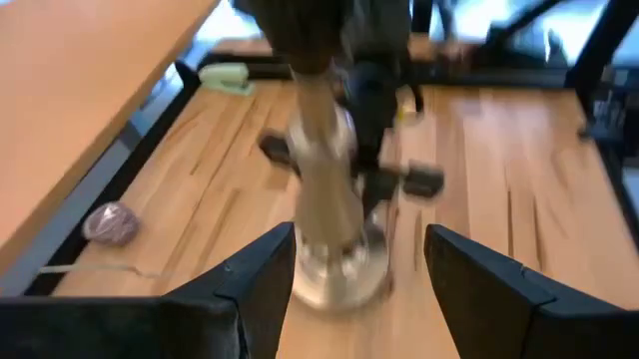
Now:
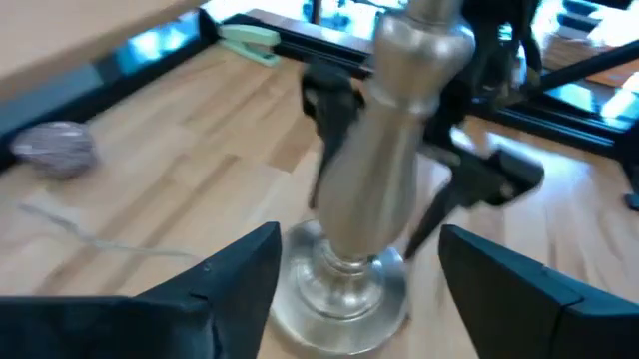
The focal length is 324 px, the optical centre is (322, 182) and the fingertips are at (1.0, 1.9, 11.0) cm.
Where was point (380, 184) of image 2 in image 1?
[332, 205]
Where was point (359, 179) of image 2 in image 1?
[317, 206]
